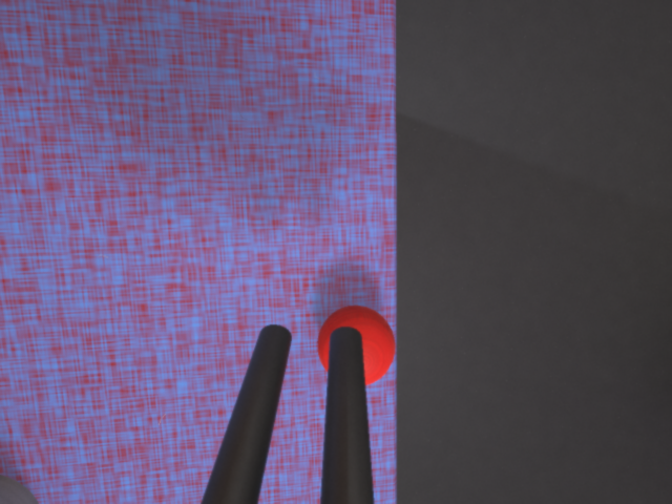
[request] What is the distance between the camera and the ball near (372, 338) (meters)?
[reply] 0.139
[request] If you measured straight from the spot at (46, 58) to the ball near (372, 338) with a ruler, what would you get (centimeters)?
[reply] 20.3
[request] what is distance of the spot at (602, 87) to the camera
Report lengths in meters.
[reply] 0.935
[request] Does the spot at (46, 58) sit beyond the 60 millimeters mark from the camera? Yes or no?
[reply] yes
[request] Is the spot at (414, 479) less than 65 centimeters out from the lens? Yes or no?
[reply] no
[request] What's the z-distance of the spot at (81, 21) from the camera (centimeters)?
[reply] 14.5
